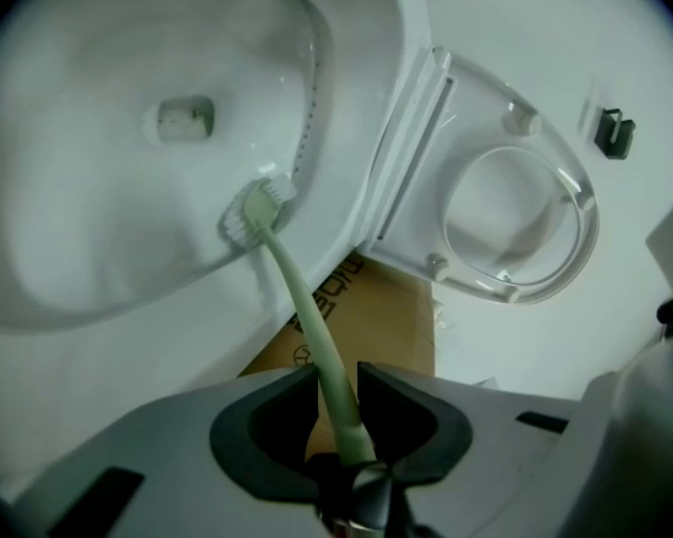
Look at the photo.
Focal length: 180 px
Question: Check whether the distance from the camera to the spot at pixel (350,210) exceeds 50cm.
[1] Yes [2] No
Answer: [2] No

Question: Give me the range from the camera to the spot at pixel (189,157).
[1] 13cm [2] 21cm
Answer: [2] 21cm

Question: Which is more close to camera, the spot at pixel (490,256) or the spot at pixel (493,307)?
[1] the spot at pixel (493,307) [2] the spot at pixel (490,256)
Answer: [2] the spot at pixel (490,256)

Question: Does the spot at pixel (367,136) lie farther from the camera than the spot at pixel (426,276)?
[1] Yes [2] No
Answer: [2] No

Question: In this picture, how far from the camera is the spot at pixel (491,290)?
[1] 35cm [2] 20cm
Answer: [1] 35cm

